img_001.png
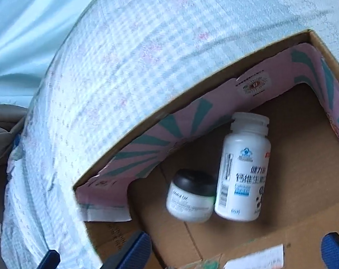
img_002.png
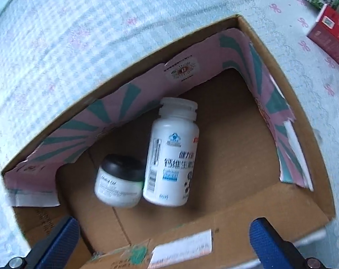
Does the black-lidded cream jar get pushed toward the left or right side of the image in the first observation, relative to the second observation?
Right

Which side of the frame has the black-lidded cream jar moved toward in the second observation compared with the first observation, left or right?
Left

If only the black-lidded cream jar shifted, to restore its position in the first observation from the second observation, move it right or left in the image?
Right

